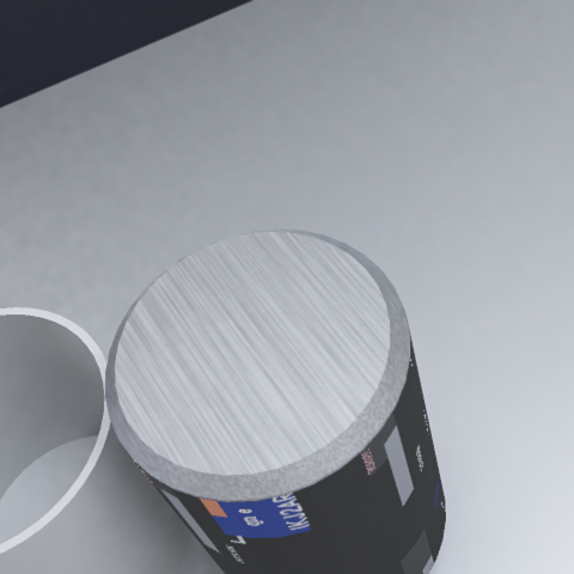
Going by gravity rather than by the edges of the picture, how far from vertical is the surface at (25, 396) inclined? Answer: around 2 degrees
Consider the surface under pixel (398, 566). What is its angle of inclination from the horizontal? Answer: around 90 degrees
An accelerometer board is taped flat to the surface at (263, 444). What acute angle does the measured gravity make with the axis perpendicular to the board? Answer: around 0 degrees
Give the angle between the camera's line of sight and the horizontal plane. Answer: around 53 degrees
